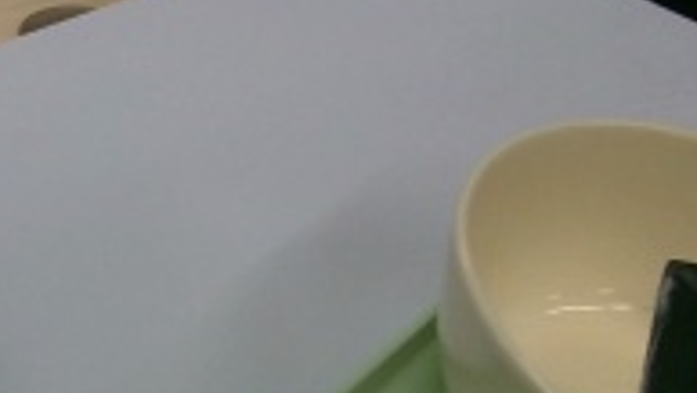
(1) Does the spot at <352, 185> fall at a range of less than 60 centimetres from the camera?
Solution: Yes.
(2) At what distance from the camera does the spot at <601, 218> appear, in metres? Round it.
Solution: About 0.24 metres.
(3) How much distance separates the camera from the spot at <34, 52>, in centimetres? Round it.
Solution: About 30 centimetres.
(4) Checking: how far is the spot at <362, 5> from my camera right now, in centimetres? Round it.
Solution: About 38 centimetres.
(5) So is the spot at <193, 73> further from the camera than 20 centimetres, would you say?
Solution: Yes.
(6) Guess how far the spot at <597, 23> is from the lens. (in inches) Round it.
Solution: About 16 inches.
